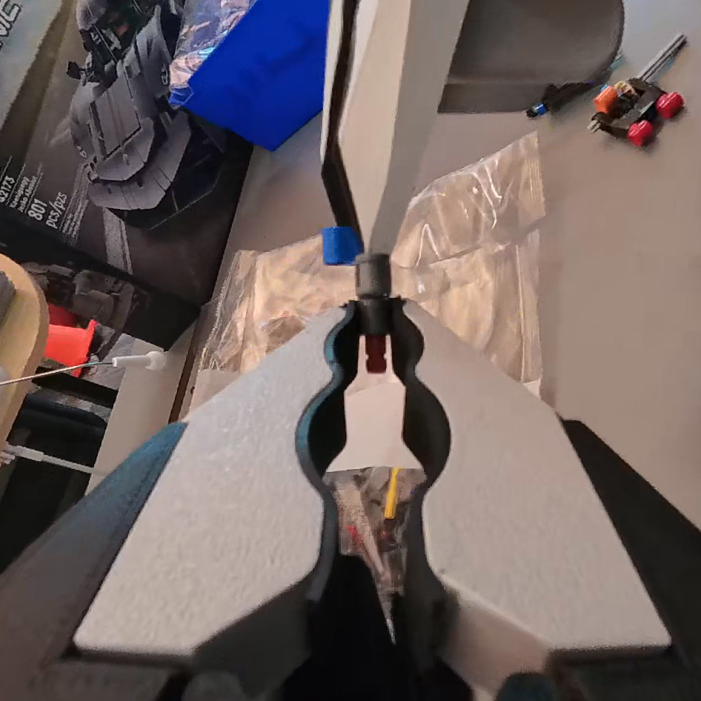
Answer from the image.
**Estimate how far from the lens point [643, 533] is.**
7.4 cm

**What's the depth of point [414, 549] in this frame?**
7.4 cm

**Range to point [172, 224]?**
57.2 cm

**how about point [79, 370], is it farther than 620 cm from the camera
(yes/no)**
no

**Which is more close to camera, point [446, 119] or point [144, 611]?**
point [144, 611]

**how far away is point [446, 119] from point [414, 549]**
36.6 cm

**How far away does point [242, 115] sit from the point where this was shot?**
55.6 cm

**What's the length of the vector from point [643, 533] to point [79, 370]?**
350.8 cm

